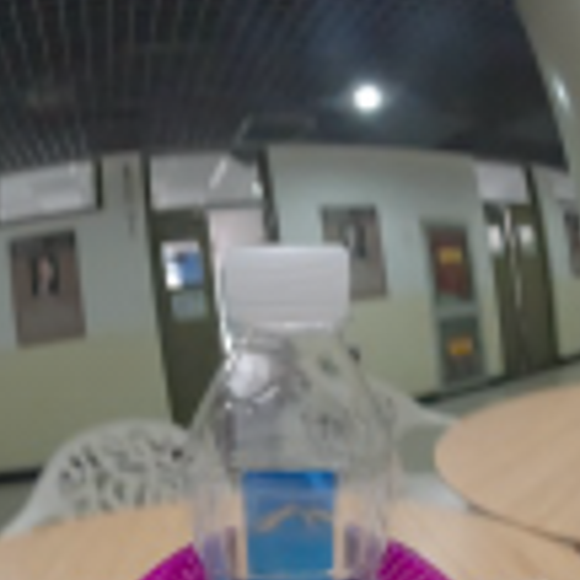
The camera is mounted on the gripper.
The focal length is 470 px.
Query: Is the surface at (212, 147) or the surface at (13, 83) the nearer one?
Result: The surface at (13, 83).
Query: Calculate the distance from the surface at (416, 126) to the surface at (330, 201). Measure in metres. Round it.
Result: Around 1.1 metres.
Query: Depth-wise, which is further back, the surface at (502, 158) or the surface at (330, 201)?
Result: The surface at (502, 158).
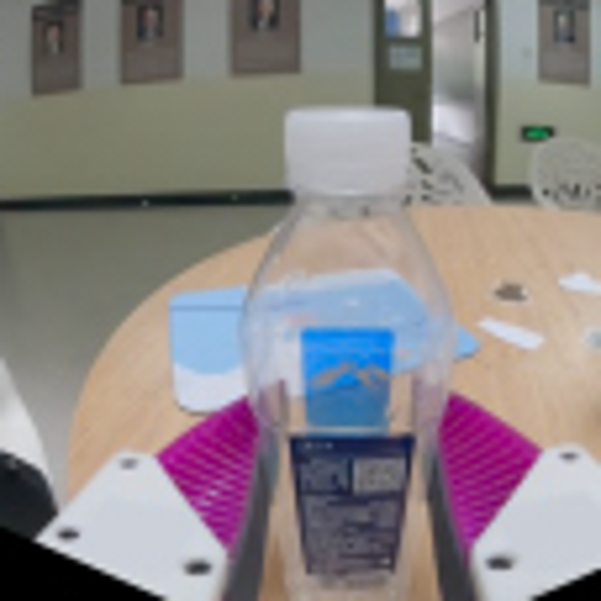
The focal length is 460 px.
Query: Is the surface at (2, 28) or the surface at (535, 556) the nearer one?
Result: The surface at (535, 556).
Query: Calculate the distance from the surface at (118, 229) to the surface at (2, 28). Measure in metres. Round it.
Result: Around 2.4 metres.
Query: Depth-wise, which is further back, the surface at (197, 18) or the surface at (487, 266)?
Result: The surface at (197, 18).
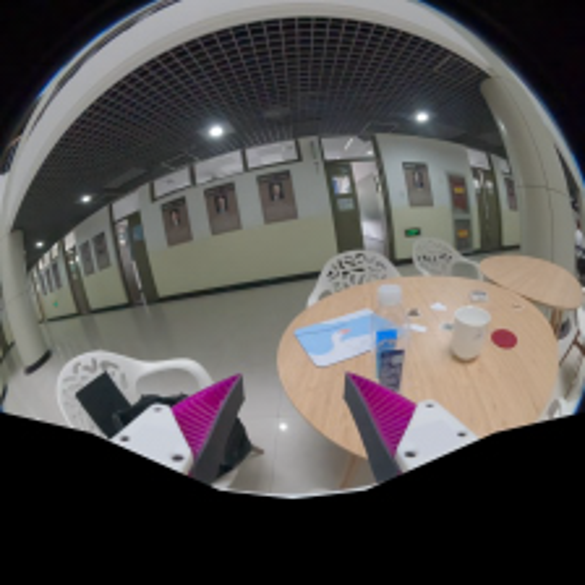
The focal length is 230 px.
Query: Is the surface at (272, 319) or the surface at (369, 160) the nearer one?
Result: The surface at (272, 319).
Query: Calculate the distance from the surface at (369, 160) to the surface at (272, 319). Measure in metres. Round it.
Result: Around 3.4 metres.
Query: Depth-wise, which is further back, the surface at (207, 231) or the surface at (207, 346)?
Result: The surface at (207, 231).
